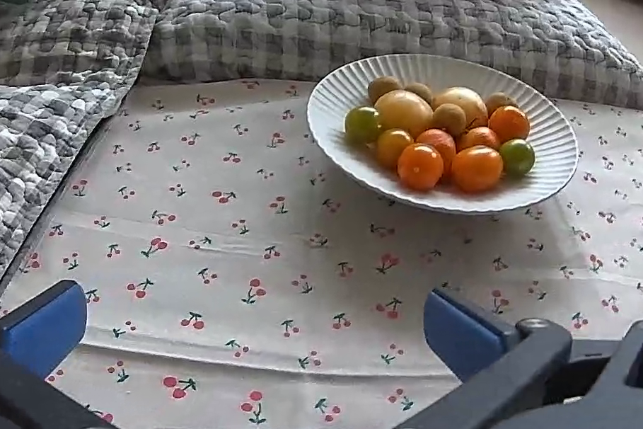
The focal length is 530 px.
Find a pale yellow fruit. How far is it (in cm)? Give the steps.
Pixel: (402, 109)
Opposite edges: (375, 104), (431, 120)
Size in pixels = √((431 - 375)² + (120 - 104)²) = 58 px
True size ≈ 4.5 cm
Distance = focal length × true size / size in pixels = 530 × 4.5 / 58 = 41.1 cm
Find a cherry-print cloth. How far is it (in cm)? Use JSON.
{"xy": [257, 291], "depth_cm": 31.4}
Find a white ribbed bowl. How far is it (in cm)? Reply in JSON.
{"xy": [339, 93], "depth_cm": 42.2}
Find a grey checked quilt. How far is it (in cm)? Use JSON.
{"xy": [233, 20], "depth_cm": 49.6}
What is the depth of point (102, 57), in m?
0.474
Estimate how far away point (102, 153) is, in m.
0.426
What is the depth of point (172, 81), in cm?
51.7
